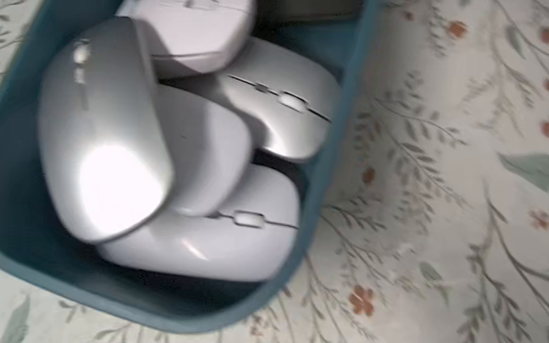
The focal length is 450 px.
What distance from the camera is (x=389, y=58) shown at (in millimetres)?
265

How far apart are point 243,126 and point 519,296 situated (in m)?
0.159

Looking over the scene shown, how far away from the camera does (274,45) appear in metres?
0.253

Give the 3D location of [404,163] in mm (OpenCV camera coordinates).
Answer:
(73, -5, 246)

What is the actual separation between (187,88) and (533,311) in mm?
209

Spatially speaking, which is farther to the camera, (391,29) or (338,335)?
(391,29)

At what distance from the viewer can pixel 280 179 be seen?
0.238m

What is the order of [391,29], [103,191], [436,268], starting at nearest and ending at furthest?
[103,191], [436,268], [391,29]

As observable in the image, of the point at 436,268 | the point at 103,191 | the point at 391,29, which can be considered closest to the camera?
the point at 103,191

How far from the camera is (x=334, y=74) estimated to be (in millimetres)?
265

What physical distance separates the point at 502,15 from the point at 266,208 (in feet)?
0.585

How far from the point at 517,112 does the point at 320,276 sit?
0.139m

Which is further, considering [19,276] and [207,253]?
[207,253]

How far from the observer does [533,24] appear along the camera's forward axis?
0.250 metres

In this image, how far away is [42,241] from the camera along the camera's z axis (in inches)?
9.35

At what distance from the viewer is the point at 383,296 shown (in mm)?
231

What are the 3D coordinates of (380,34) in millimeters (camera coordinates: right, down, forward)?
(66, -79, 270)

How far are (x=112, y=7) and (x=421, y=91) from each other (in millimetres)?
186

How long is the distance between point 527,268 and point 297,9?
0.181 m

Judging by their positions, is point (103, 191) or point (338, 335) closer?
point (103, 191)

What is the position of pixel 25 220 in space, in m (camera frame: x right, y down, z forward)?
(-0.118, 0.021, 0.239)

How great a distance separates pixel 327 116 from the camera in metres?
0.241

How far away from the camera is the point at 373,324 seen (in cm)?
22.8
